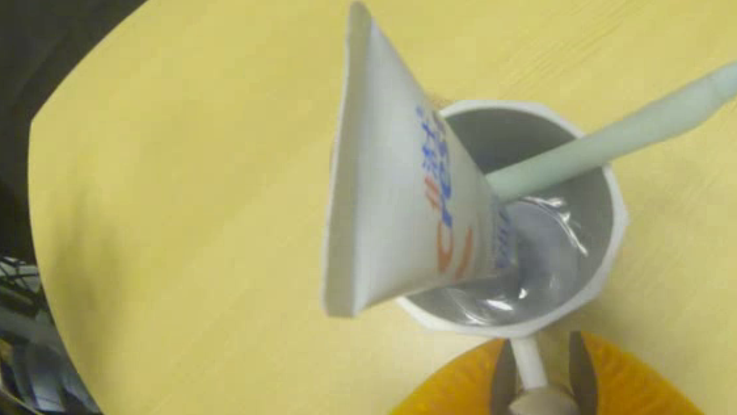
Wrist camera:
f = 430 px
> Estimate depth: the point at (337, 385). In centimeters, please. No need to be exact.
23
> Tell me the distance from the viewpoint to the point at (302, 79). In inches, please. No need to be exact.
13
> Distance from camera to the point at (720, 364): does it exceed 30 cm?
Nope.
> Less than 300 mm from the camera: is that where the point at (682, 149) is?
Yep.
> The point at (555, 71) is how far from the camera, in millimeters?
249
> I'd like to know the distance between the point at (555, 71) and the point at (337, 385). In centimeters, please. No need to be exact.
27
